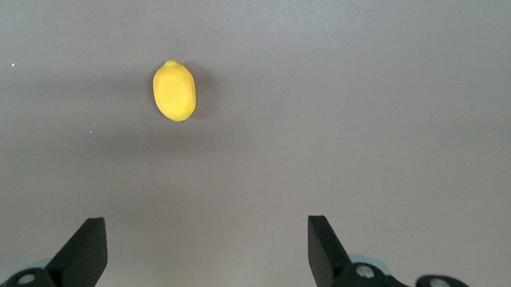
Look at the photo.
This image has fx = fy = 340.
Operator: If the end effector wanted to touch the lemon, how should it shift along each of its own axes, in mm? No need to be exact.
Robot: 66 mm to the left, 46 mm up and 331 mm forward to reach the lemon.
